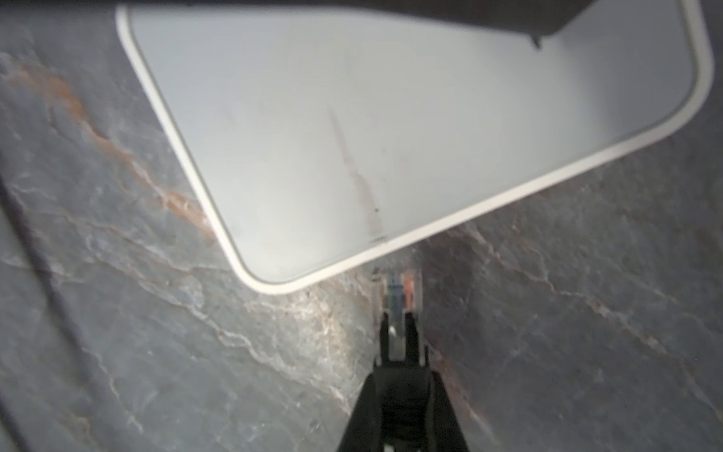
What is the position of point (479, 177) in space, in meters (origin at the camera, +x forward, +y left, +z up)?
(0.083, -0.032, 0.012)

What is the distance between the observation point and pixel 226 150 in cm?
9.6

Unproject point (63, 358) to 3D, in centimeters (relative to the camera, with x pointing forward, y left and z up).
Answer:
(12.7, 10.2, -4.2)

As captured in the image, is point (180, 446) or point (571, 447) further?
point (180, 446)

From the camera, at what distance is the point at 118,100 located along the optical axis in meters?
0.100

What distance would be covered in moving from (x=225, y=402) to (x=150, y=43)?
0.348ft

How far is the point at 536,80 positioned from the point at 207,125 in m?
0.090

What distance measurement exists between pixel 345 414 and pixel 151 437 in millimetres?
72

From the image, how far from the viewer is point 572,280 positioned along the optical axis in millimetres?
84

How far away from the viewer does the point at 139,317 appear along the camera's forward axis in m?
0.117

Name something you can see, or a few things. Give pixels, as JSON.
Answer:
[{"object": "plug", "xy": [395, 289]}]

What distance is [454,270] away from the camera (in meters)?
0.090

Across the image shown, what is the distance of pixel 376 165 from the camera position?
8.8 centimetres

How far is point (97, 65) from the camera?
99mm

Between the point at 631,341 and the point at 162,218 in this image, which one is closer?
the point at 631,341

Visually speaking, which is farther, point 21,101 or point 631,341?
point 21,101

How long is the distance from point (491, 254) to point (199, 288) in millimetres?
90

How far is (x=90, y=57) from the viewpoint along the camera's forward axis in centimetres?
9.8
